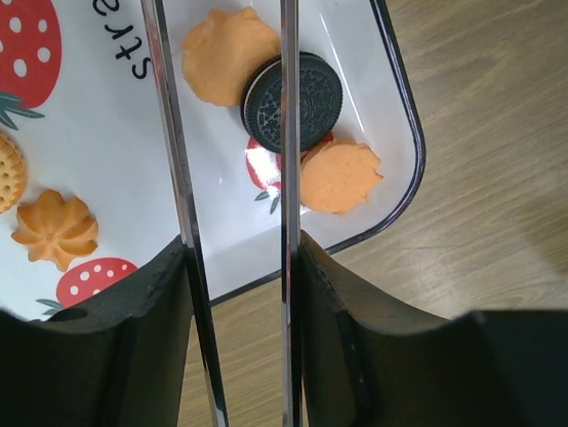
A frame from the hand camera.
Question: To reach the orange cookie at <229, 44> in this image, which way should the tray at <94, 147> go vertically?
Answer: up

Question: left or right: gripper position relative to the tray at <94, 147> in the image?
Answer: right

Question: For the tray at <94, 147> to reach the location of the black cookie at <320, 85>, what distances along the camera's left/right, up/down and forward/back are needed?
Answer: 105 mm right, then 24 mm up, then 23 mm back

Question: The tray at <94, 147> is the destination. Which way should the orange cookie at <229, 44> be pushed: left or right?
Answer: left

